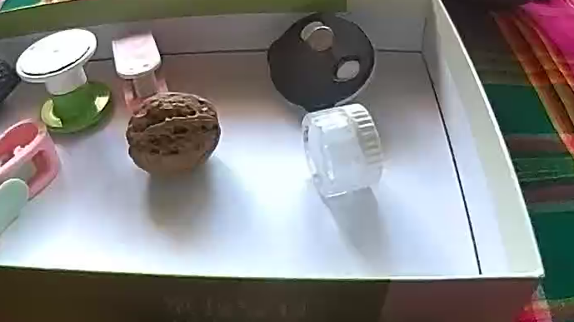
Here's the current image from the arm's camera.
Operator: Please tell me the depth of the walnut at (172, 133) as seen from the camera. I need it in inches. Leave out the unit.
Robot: 6
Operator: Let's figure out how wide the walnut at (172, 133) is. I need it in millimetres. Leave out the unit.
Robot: 32
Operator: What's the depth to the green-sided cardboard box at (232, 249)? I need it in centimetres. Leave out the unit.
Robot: 16
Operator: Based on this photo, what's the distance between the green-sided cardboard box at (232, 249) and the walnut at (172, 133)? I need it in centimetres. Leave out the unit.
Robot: 4
